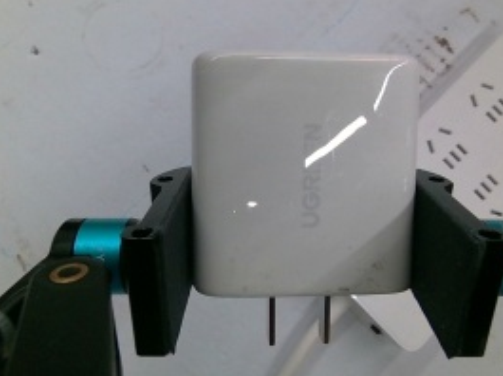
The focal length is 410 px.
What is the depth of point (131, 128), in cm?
25.0
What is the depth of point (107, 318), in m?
0.061
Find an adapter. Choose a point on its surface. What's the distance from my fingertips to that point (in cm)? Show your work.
Where the fingertips would meet: at (295, 221), depth ≈ 11.4 cm
Adapter: at (306, 116), depth ≈ 8.8 cm
Forward = object depth − fingertip depth = 8.8 − 11.4 = -2.6 cm
Right of the fingertips ≈ 0.0 cm
Down from the fingertips ≈ -2.4 cm
Distance = √(forward² + right² + down²) = √((-2.6)² + 0.0² + (-2.4)²) = 3.5 cm
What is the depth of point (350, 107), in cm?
8.8
